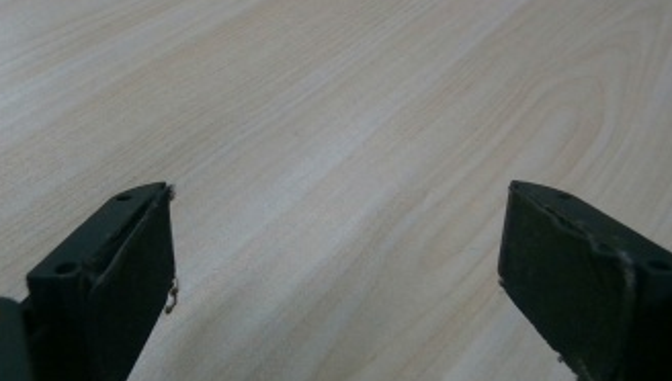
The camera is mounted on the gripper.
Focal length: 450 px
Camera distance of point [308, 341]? It's roughly 0.123 metres from the lens.
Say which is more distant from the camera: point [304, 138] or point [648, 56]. Probably point [648, 56].
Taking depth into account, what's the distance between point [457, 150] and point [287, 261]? My estimate is 0.077 metres.
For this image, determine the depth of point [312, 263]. 0.135 metres or so.
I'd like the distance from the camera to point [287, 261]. Maybe 0.134 metres.
